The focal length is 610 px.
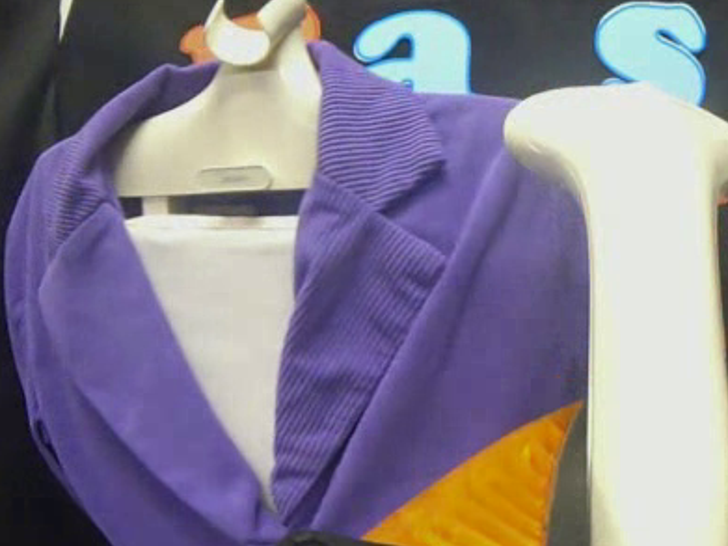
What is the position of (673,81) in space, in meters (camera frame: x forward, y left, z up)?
(0.868, -0.503, 0.367)

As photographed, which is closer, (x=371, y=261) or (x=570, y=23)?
(x=371, y=261)

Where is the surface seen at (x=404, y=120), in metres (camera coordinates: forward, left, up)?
(0.338, -0.021, 0.097)

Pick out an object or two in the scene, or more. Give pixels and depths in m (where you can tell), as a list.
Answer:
- garment steamer [650,386]
- purple jacket [390,332]: 0.332 m

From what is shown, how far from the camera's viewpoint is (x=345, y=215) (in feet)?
1.081

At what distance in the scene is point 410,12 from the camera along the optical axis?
976mm

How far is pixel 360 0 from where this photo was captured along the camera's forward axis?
999 mm

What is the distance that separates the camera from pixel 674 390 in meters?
0.103

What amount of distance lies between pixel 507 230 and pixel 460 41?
0.756 m

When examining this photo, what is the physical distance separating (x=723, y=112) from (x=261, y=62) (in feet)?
2.750

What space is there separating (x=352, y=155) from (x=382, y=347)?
118mm

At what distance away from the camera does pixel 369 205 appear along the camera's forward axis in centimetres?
33.0

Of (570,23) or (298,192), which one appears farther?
(570,23)

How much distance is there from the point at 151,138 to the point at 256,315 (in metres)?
0.154

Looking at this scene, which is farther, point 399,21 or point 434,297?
point 399,21

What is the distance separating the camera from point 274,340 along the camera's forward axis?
1.169 feet

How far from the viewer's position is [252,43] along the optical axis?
36.5 cm

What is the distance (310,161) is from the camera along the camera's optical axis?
360mm
